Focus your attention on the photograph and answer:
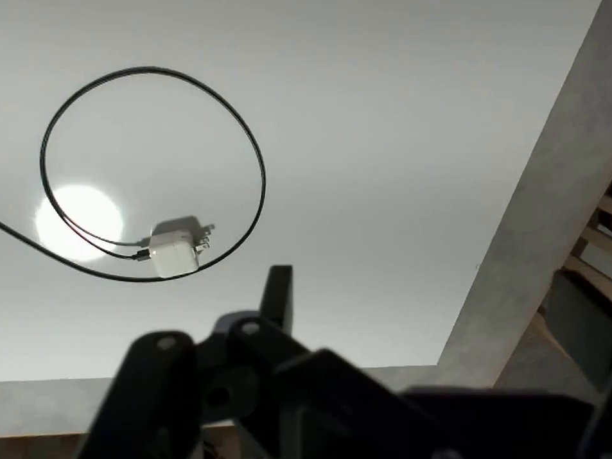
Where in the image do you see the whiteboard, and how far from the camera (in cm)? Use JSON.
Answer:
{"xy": [376, 158], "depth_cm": 54.1}

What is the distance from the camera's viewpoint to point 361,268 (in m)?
0.625

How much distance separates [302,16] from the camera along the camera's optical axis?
17.47 inches

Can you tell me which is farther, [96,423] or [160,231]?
[160,231]

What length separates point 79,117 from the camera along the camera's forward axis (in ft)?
1.500

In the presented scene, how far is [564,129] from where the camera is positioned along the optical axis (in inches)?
22.89

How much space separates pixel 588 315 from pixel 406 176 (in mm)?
444

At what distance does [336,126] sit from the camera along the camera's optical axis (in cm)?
51.1

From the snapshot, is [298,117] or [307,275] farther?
[307,275]

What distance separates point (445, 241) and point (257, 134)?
298 millimetres

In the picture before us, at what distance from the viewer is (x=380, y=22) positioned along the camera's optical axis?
0.460 m

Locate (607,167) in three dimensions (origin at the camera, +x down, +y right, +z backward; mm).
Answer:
(-86, 421, -632)

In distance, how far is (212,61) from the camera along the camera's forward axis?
1.482 feet

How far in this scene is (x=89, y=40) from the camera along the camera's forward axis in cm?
42.4

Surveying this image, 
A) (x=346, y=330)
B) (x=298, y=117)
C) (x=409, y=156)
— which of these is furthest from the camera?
(x=346, y=330)

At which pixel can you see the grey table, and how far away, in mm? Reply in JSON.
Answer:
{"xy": [542, 216], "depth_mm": 651}

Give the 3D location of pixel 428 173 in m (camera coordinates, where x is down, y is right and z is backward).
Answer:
(-0.069, 0.149, -0.567)

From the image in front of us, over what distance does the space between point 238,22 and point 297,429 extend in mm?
414

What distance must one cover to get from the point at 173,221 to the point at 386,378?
440 mm

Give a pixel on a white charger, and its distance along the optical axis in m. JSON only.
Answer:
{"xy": [174, 257], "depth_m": 0.529}
